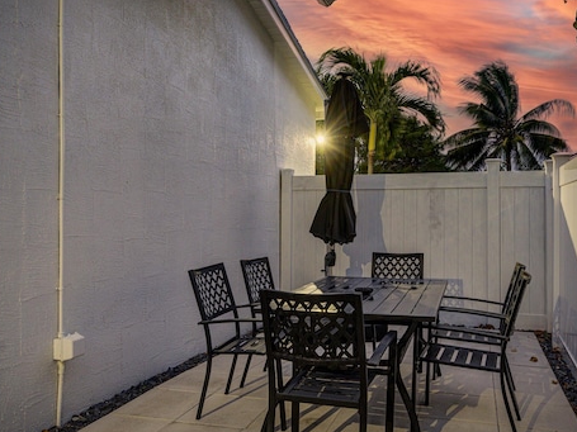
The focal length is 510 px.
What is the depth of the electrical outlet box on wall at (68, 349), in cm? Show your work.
Edge pixels: (52, 347), (84, 347)
True size ≈ 19.2 cm
Size in the image = 84 − 52 = 32 px
Distance = focal length × true size ÷ size in the image = 510 × 19.2 ÷ 32 = 306.0 cm
